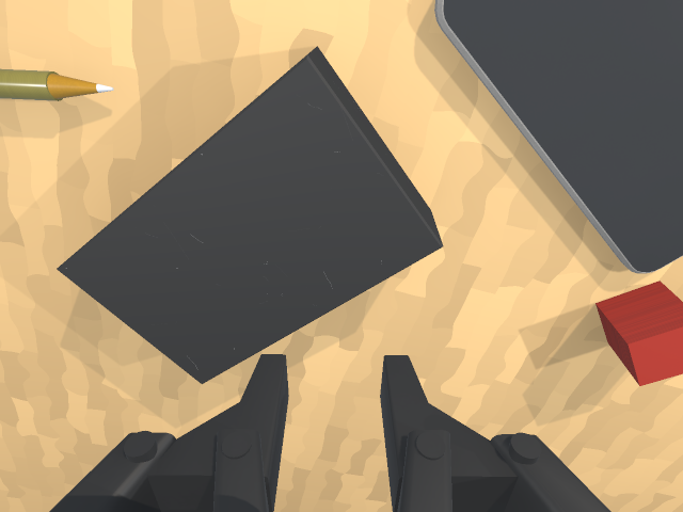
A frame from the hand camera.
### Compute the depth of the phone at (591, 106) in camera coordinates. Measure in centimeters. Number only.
15.6

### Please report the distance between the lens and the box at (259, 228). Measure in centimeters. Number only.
15.8

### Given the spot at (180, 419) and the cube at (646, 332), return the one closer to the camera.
cube at (646, 332)

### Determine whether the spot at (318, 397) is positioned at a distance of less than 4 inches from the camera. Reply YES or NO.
NO.

